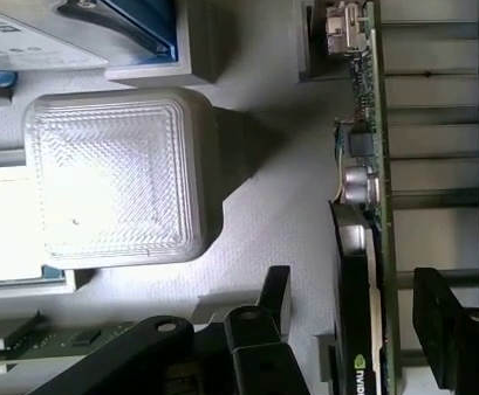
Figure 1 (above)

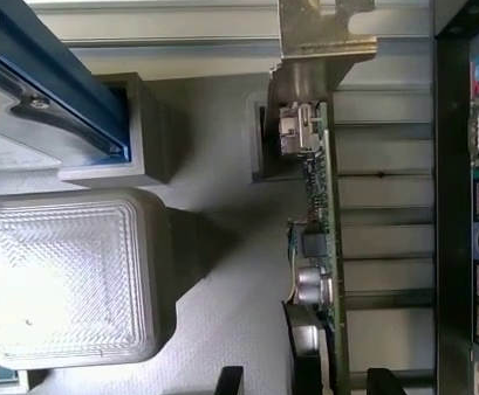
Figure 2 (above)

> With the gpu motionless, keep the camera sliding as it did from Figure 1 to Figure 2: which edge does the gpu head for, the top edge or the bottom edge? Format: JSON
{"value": "the bottom edge"}
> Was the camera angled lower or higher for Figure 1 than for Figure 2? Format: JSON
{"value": "lower"}
